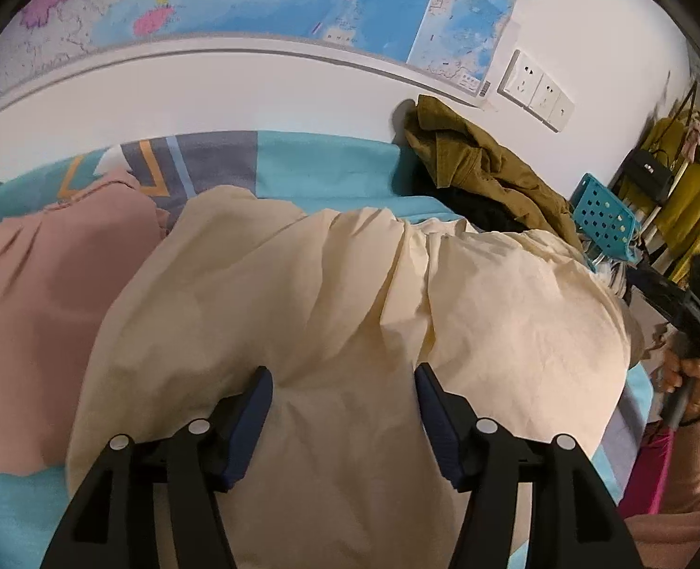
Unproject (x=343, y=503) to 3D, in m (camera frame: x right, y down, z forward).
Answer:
(-0.002, 0.079, 0.081)

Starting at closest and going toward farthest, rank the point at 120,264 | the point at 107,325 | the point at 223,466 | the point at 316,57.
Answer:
the point at 223,466 < the point at 107,325 < the point at 120,264 < the point at 316,57

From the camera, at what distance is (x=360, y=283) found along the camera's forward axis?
146mm

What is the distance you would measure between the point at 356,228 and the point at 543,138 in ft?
1.899

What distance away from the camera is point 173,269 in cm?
11.3

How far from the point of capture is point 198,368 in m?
0.095

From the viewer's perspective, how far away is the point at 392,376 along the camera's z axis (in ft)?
0.387

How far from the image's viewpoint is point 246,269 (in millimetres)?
126

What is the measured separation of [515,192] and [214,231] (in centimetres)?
38.9

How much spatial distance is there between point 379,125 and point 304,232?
261 mm

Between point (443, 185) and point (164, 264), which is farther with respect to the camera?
point (443, 185)

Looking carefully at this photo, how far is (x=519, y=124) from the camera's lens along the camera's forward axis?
1.331 feet

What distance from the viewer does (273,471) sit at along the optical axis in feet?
0.278

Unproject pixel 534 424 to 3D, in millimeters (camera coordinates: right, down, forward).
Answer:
(99, 72, 115)

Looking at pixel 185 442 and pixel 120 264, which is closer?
pixel 185 442

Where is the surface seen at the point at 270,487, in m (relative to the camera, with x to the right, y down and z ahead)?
(-0.028, 0.072, 0.080)

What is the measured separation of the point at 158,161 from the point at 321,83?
194 millimetres

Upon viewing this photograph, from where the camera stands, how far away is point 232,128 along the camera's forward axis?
0.853ft

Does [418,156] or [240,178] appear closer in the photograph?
[240,178]

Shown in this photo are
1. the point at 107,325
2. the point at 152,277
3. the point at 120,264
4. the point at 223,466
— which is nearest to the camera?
the point at 223,466

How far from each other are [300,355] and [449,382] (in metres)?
0.071

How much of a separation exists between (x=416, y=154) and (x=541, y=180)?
9.17 inches

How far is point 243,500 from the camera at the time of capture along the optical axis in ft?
0.242
